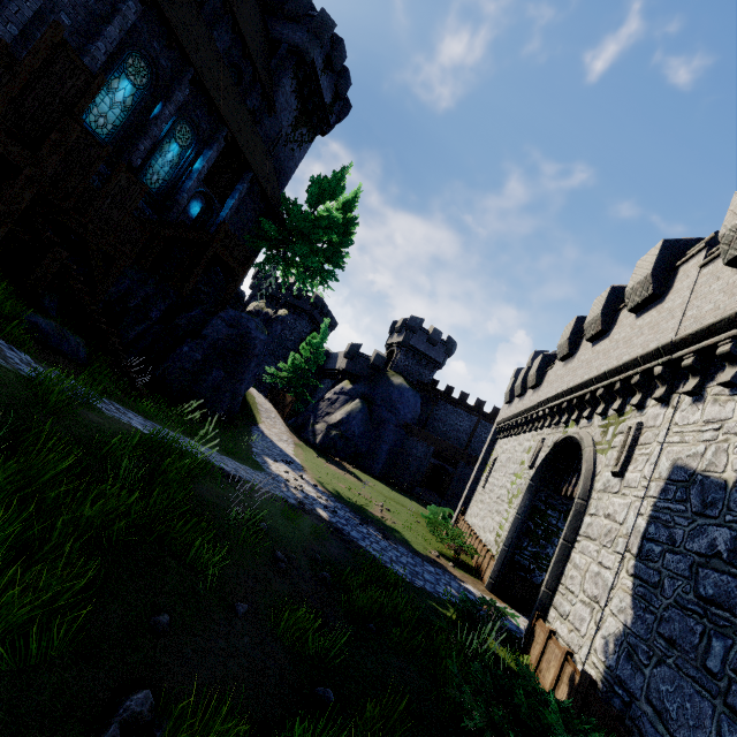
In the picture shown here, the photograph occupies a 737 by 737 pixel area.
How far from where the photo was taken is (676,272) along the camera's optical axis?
10.2 metres

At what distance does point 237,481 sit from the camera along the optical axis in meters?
9.40

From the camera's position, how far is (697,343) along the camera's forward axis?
8.02m

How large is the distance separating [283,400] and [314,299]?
74.6 feet

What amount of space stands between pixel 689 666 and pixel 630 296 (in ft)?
31.6

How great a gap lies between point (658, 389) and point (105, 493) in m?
11.5

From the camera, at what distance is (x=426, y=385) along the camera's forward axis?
4156 cm

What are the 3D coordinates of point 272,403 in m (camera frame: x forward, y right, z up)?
(35.19, -9.18, -3.35)

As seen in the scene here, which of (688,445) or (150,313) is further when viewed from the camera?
(150,313)

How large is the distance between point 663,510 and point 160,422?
533 inches

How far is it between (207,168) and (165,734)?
2168 cm

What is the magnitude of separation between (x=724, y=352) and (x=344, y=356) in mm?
36211

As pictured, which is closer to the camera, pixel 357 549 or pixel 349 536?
pixel 357 549

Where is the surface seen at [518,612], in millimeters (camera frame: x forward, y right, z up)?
(13602, 5547, -8990)

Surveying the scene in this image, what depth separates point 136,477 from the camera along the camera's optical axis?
5.21m

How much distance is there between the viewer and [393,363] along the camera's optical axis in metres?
42.2

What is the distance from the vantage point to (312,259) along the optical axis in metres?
23.2

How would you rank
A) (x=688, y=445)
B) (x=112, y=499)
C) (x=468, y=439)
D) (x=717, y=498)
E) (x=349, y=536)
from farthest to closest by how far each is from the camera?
(x=468, y=439) → (x=349, y=536) → (x=688, y=445) → (x=717, y=498) → (x=112, y=499)

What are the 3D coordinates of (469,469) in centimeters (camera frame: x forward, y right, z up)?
(3497, 956, -956)

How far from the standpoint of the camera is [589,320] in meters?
14.3

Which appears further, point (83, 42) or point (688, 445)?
point (83, 42)

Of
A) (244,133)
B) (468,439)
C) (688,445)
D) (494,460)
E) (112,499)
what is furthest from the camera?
(468,439)

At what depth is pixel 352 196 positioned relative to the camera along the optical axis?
3103cm
